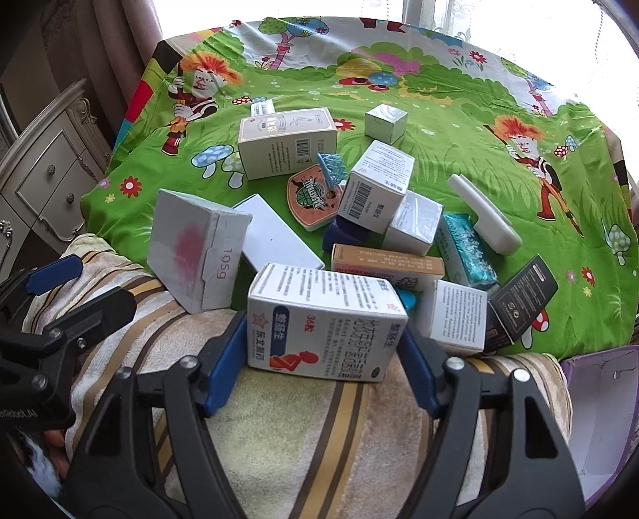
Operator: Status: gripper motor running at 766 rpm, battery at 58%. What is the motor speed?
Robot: 766 rpm
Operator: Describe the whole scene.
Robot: Many small cartons, mostly white, are heaped on a bright green cloth printed with cartoon characters and mushrooms, next to a striped towel. Black gripper arms with blue tips reach in from the bottom and left. A grey cabinet with drawers stands at the left, and bright curtained windows are behind.
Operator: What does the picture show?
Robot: A pile of small boxes and other items lies on a green cartoon-print cloth and a striped towel, with black and blue gripper jaws in front.
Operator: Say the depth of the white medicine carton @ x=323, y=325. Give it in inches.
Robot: 3.8
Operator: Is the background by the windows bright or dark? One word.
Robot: Bright
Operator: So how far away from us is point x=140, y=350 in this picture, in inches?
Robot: 3.8
